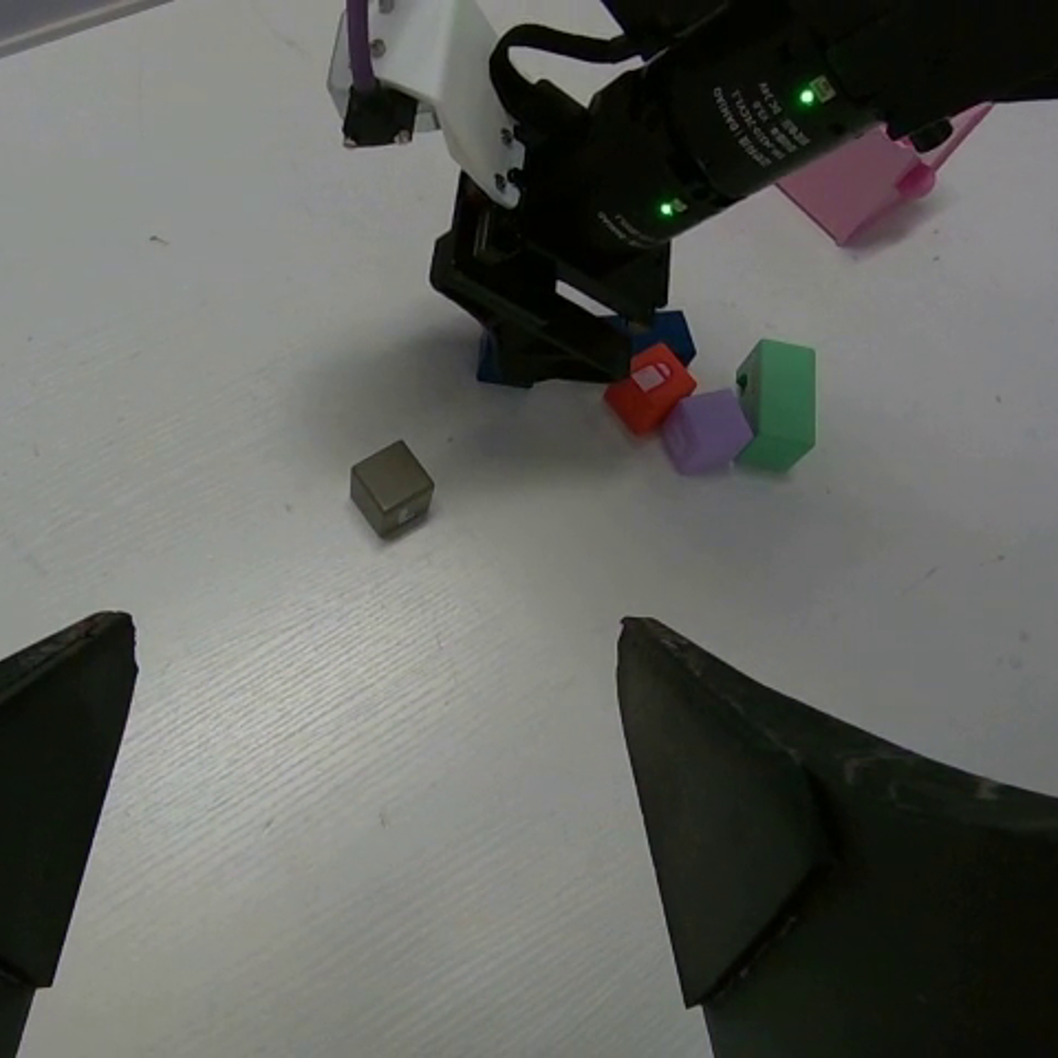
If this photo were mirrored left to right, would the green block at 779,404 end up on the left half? Yes
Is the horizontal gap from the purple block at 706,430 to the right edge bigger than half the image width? No
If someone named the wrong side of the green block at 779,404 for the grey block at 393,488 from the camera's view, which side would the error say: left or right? Right
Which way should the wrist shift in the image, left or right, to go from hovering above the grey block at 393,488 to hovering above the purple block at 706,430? Right
